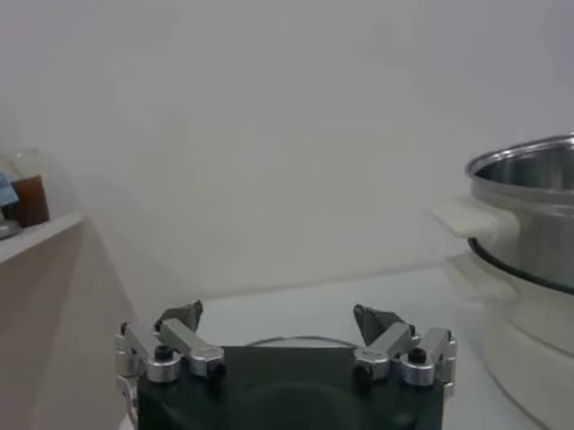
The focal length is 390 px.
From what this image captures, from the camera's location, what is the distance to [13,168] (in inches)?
23.99

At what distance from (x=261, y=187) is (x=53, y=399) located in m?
0.65

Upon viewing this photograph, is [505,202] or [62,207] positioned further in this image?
[62,207]

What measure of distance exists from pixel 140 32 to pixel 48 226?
358 millimetres

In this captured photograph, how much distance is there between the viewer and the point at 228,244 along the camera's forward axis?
2.281ft

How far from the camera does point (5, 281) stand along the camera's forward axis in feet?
2.41

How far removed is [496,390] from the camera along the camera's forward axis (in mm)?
397

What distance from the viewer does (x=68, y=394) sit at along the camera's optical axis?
2.592ft

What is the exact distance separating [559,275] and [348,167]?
1.317 feet

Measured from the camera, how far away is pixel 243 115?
64.4cm

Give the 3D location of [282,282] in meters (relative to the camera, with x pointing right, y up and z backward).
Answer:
(-0.010, -0.122, -0.704)

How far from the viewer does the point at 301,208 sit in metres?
0.68

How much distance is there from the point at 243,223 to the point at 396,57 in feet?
1.22

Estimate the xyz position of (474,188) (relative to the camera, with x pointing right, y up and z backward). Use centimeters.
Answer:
(17.0, 2.4, -35.9)

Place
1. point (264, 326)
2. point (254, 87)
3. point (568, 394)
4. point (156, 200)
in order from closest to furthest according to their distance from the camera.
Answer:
1. point (568, 394)
2. point (264, 326)
3. point (254, 87)
4. point (156, 200)

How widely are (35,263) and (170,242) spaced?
0.923 feet

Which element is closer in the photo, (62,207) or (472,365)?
(472,365)

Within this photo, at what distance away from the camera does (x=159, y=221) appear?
27.24 inches

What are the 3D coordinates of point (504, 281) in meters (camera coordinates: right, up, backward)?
(0.180, -0.055, -0.328)

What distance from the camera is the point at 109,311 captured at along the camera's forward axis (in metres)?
0.74

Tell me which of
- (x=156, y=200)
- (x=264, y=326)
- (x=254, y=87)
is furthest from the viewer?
(x=156, y=200)

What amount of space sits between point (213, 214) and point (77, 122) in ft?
0.95

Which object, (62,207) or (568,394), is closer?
(568,394)
